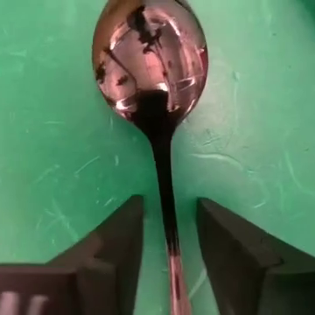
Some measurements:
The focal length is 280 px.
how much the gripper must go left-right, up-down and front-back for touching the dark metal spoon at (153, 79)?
left 1 cm, up 5 cm, back 1 cm

